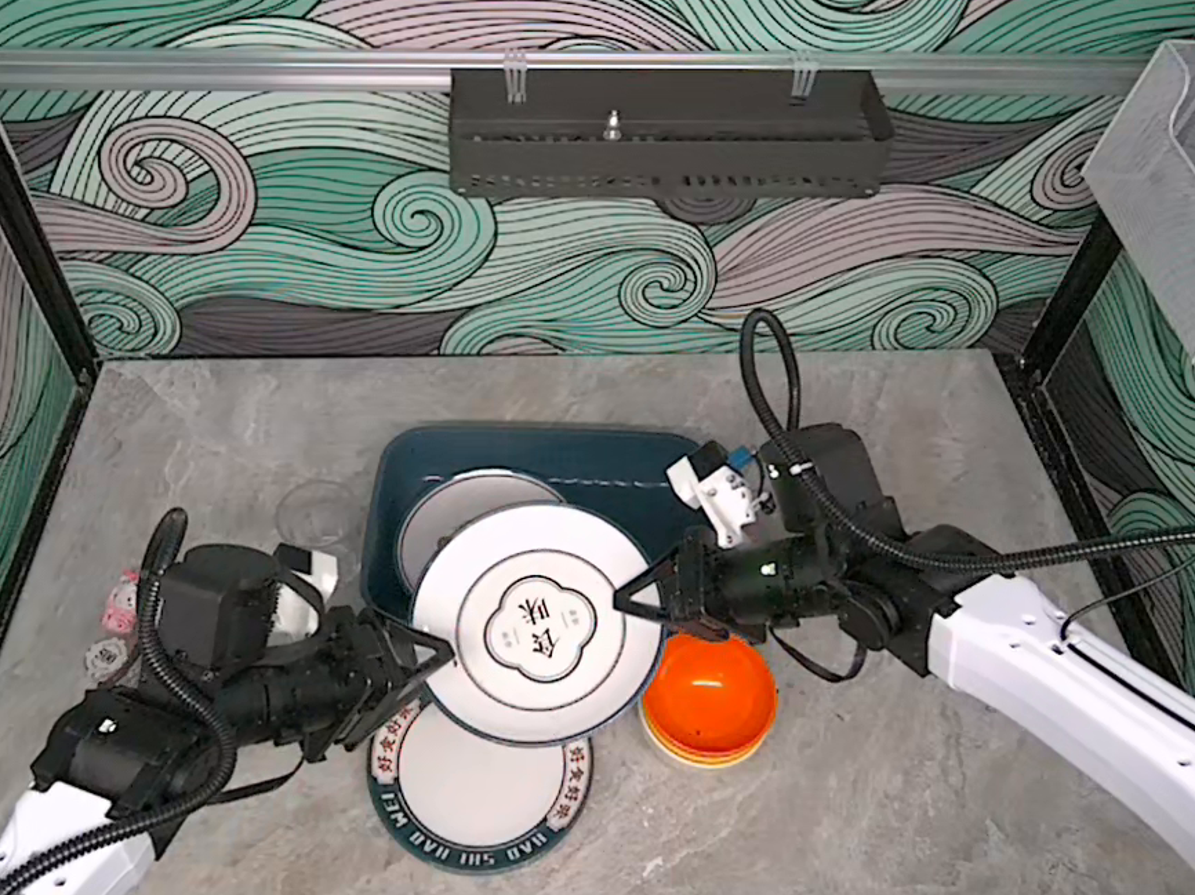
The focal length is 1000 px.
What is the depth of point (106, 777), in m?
0.52
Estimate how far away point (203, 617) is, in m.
0.57
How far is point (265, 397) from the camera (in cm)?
121.4
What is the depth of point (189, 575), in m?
0.57
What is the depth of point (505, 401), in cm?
121.1
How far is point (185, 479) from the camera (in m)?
1.13
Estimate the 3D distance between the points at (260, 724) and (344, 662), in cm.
6.8
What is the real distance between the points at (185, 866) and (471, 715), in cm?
31.6
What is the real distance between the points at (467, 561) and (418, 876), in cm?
27.3
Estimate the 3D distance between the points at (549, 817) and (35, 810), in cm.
46.8
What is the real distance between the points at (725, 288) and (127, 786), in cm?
91.6
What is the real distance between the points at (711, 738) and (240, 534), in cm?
53.6
